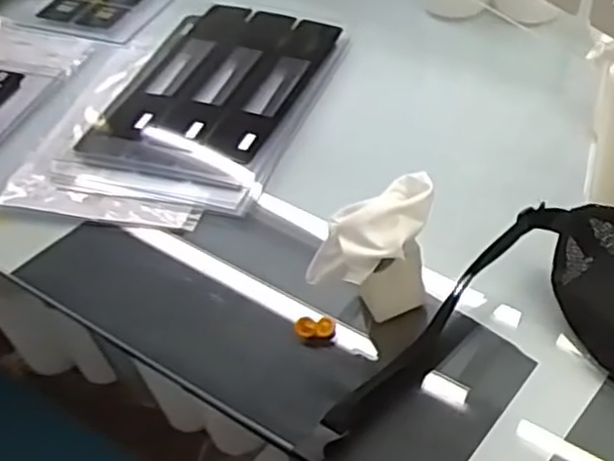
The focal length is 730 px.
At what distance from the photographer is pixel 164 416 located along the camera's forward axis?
1472 millimetres

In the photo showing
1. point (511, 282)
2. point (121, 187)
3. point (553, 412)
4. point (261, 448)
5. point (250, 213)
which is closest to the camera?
point (553, 412)

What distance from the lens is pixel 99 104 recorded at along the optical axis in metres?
1.004

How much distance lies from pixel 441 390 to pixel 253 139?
655 mm

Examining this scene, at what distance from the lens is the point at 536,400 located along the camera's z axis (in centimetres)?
61.0

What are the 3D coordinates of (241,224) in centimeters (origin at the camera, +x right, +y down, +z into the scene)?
(-6.6, -0.4, 85.3)

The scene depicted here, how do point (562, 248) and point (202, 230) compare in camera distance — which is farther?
point (202, 230)

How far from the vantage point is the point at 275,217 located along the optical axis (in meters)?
0.860

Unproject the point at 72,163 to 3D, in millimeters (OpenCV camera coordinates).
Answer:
(-264, -74, 974)

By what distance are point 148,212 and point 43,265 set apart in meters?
0.123

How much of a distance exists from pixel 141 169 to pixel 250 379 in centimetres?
30.1

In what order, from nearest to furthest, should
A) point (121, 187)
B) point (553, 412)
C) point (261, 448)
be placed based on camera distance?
1. point (553, 412)
2. point (121, 187)
3. point (261, 448)

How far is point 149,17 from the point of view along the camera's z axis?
1192 mm

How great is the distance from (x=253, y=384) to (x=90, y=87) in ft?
1.661

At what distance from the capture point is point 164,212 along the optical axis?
873 millimetres

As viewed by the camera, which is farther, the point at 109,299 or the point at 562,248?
the point at 109,299

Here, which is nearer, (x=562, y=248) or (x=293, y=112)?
(x=562, y=248)

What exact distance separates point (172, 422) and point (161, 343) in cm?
66.4

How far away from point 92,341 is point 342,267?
1.021 metres

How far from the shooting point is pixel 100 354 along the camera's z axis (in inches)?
60.29

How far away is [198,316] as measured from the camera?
2.617 ft

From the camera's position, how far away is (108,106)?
39.96 inches

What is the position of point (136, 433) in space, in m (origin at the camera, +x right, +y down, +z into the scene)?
(-0.329, 0.411, 1.558)
